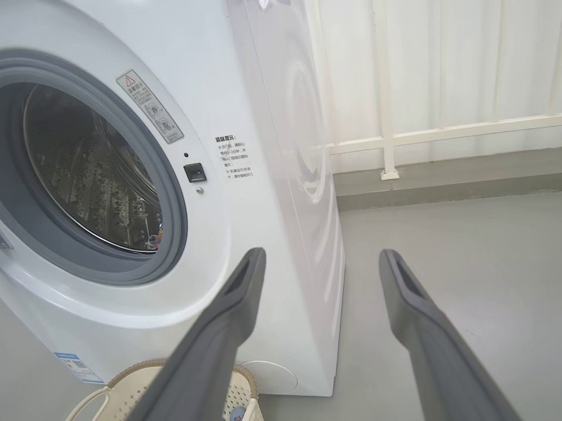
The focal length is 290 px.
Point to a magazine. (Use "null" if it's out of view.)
null
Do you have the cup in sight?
no
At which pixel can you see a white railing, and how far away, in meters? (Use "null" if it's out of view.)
<496, 126>, 1.008 m
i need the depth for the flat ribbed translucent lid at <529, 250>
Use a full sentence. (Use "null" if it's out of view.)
null
